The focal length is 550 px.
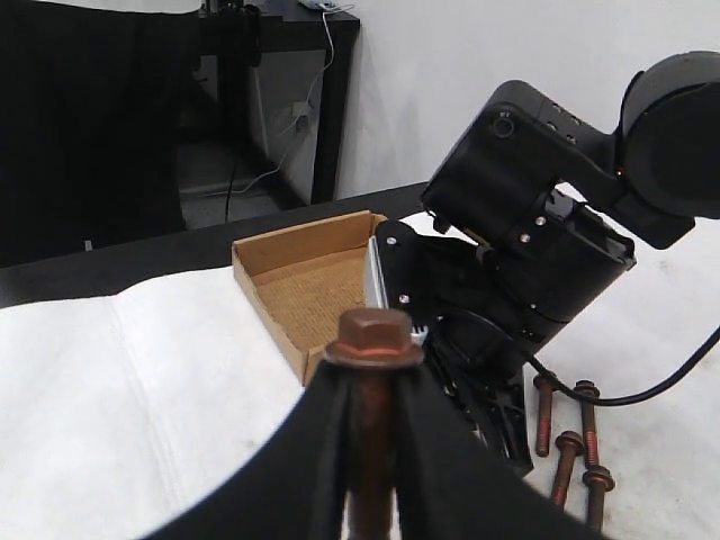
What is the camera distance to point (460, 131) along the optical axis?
3.665 ft

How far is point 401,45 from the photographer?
1212mm

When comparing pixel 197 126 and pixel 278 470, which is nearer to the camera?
pixel 278 470

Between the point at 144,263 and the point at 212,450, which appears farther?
the point at 144,263

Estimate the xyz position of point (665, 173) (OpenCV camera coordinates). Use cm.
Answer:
(13.5, -3.2, 24.9)

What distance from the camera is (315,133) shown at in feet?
5.20

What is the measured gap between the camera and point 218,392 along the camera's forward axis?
414 millimetres

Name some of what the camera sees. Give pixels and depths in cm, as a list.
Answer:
- open-topped box (304, 271): 54.2 cm

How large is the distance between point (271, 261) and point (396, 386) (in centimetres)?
43.7

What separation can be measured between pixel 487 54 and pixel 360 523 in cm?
100.7

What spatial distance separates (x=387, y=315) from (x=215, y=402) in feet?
1.09

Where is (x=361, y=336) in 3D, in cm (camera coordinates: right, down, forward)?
(0.0, 1.7, 10.6)

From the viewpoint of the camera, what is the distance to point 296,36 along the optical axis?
1247 millimetres

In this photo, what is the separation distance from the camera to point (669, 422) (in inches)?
17.39

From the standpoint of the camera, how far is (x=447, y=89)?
1.12 m

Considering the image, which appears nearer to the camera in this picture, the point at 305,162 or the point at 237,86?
the point at 305,162

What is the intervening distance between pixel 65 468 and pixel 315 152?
128.3 cm

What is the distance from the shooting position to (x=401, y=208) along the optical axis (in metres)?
0.66
